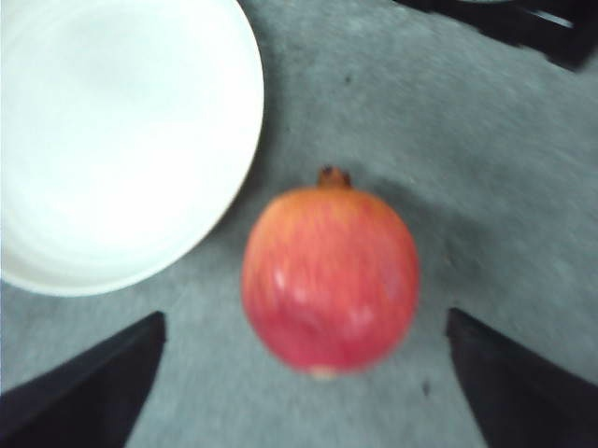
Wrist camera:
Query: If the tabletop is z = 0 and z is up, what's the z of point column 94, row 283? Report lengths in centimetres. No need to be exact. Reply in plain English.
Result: Relative to the tabletop, the height of point column 94, row 283 is 2cm.
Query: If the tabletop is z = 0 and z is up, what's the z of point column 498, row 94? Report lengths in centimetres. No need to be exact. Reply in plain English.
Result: Relative to the tabletop, the height of point column 498, row 94 is 0cm.
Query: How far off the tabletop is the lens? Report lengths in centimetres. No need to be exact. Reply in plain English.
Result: The camera is 22cm above the tabletop.
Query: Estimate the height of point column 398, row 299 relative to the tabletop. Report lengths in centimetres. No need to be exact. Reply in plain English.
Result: Point column 398, row 299 is 6cm above the tabletop.
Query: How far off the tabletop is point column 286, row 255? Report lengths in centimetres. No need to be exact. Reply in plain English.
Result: Measured up from the tabletop, point column 286, row 255 is at 7cm.
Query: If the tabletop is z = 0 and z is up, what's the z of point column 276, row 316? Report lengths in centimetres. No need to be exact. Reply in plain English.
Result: Point column 276, row 316 is 7cm above the tabletop.
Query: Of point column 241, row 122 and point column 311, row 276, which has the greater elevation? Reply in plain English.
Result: Of point column 241, row 122 and point column 311, row 276, point column 311, row 276 is higher.
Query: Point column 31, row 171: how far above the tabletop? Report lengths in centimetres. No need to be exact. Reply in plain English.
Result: Measured up from the tabletop, point column 31, row 171 is at 0cm.
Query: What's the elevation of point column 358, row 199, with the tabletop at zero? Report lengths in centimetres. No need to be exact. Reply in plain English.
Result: Point column 358, row 199 is 6cm above the tabletop.
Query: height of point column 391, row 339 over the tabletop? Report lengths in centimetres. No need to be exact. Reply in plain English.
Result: Relative to the tabletop, the height of point column 391, row 339 is 5cm.
